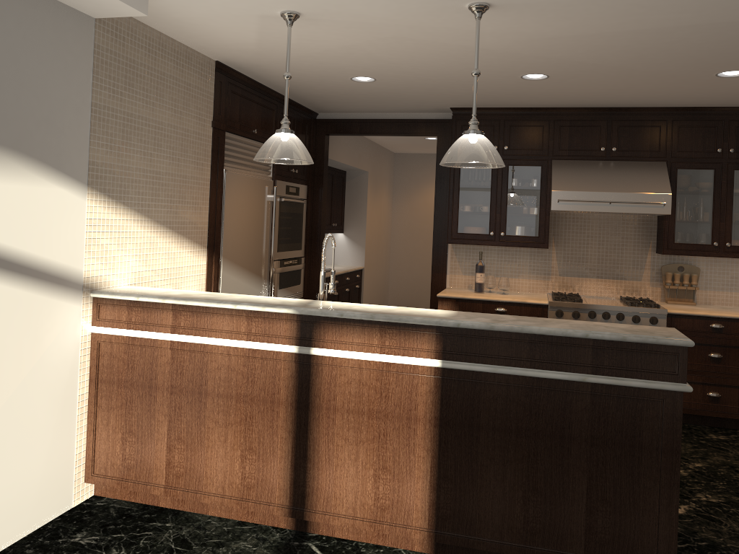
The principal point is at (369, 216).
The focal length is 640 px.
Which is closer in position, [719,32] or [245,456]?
[245,456]

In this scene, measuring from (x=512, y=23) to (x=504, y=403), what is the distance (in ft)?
6.34

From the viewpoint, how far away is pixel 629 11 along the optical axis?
311 centimetres

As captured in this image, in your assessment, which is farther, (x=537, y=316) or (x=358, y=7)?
(x=537, y=316)

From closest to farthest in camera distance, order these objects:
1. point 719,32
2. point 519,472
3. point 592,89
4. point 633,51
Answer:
point 519,472, point 719,32, point 633,51, point 592,89

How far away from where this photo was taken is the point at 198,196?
4311 millimetres

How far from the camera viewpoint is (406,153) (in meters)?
9.89

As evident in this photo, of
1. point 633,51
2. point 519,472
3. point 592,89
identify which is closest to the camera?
point 519,472

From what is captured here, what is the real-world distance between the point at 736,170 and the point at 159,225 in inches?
180

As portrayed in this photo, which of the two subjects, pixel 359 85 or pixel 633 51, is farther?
pixel 359 85

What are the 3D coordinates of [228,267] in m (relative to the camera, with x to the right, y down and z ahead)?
(-1.06, 0.38, 4.76)

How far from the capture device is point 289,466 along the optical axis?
9.95 ft

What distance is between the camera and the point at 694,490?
3790 mm

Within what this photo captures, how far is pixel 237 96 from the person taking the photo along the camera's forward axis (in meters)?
4.81

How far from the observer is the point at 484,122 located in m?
5.80

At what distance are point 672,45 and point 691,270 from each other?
2.64 meters

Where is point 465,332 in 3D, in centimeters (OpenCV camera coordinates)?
(43, 51, 282)

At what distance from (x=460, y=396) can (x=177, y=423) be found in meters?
1.43

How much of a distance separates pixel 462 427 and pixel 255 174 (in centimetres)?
301

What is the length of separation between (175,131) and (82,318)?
1315mm

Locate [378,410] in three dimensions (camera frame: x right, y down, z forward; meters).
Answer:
(0.04, 0.89, 2.93)

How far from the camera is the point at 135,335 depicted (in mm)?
3223

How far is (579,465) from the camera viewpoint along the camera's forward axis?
270 centimetres
